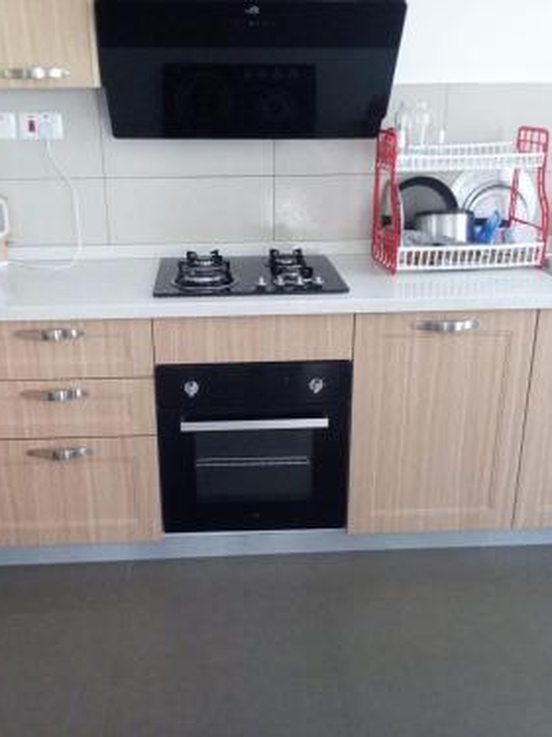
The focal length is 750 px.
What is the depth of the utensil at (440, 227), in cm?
231.4
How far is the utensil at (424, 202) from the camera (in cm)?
242.0
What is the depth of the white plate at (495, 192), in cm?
243.0
